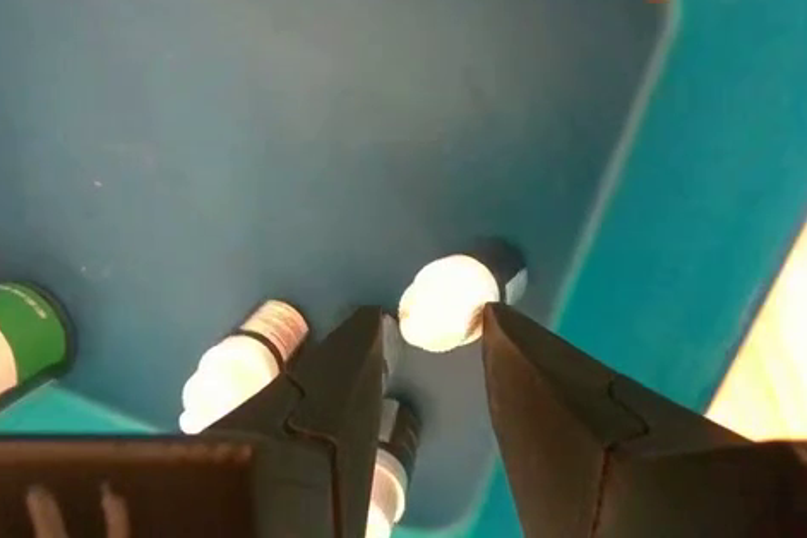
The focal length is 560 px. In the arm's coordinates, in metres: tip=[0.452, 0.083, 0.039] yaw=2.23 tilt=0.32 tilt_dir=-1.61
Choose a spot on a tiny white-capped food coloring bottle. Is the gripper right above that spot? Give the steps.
Tiny white-capped food coloring bottle: at (446, 302)
Where the gripper would land: (437, 331)
Offset right in the picture: about 0.001 m
Offset up in the picture: about 0.005 m
Picture right, in the arm's axes = (cos(yaw), sin(yaw)) = (cos(2.23), sin(2.23)) = (-0.612, 0.790)
Picture up, in the arm's axes = (-sin(yaw), cos(yaw)) = (-0.790, -0.612)
Move = offset right * picture right + offset up * picture up = 0.001 * (-0.612, 0.790) + 0.005 * (-0.790, -0.612) = (-0.005, -0.002) m
Goal = tip + move = (0.452, 0.083) + (-0.005, -0.002) = (0.447, 0.081) m
Distance to move = sqrt((-0.005)^2 + (-0.002)^2) = 0.005 m
Lined up (within 0.02 m)? 0.005 < 0.02, so yes
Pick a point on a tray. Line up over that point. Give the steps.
Tray: at (346, 110)
Where the gripper would land: (437, 331)
Offset right in the picture: about -0.029 m
Offset up in the picture: about 0.045 m
Picture right, in the arm's axes = (cos(yaw), sin(yaw)) = (cos(2.23), sin(2.23)) = (-0.612, 0.790)
Picture up, in the arm's axes = (-sin(yaw), cos(yaw)) = (-0.790, -0.612)
Move = offset right * picture right + offset up * picture up = -0.029 * (-0.612, 0.790) + 0.045 * (-0.790, -0.612) = (-0.018, -0.050) m
Goal = tip + move = (0.452, 0.083) + (-0.018, -0.050) = (0.434, 0.033) m
Distance to move = sqrt((-0.018)^2 + (-0.050)^2) = 0.053 m
Lined up to begin with (within 0.02 m)? 0.053 >= 0.02, so no
